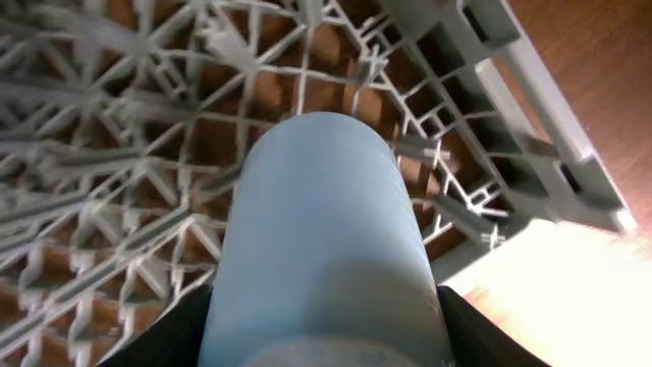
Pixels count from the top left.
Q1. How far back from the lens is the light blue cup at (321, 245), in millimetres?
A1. Around 79 millimetres

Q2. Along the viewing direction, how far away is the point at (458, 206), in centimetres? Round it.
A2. Around 24 centimetres

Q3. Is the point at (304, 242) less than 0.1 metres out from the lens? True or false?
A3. True

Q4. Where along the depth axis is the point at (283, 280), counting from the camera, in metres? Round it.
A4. Around 0.07 metres

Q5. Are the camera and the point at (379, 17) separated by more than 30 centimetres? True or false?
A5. False

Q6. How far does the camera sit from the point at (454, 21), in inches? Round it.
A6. Around 7 inches

